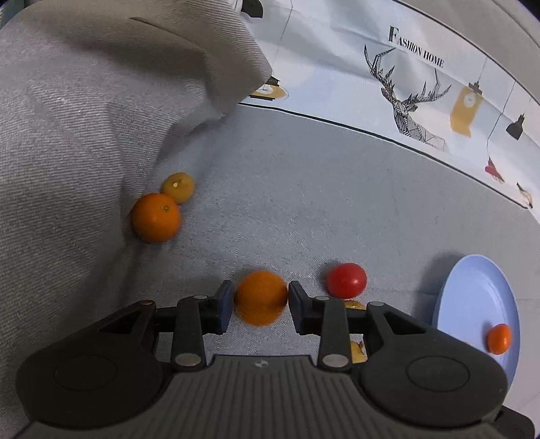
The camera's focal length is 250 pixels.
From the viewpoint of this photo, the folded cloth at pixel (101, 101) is 8.5 centimeters away.
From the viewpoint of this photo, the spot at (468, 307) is 19.9 centimeters away.
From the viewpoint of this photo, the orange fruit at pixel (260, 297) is 13.9 centimeters away.
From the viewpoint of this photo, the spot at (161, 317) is 8.6 centimeters away.
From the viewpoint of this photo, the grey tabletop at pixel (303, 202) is 22.9 centimeters away.
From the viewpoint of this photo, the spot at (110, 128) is 9.2 centimeters away.
